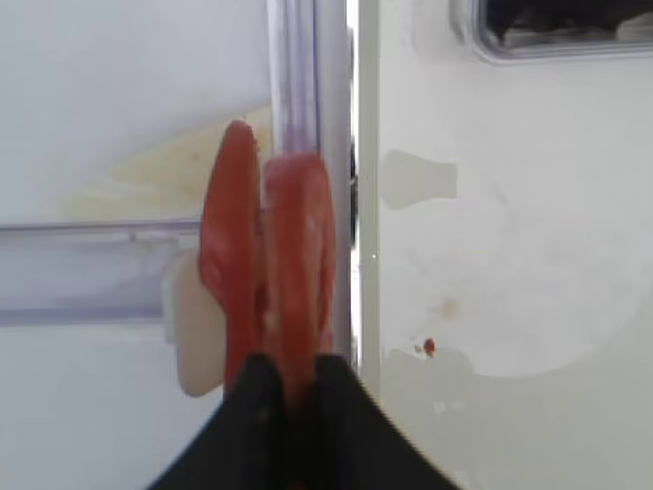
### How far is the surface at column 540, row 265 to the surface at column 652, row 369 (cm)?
5.4

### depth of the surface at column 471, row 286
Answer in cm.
22.9

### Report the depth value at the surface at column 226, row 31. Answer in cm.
20.7

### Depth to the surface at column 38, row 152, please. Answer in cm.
21.6

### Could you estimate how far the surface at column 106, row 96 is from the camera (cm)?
21.2

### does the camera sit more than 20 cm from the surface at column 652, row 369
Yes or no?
yes

